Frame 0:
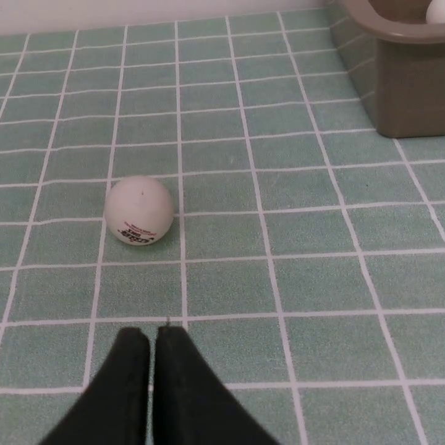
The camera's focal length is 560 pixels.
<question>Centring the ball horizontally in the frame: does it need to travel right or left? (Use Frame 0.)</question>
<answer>right</answer>
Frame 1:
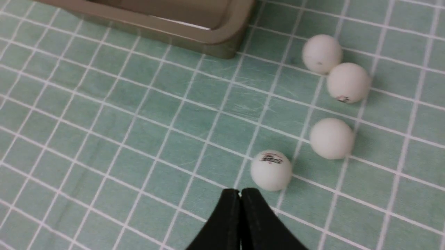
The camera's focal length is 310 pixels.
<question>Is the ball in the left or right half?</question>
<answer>right</answer>
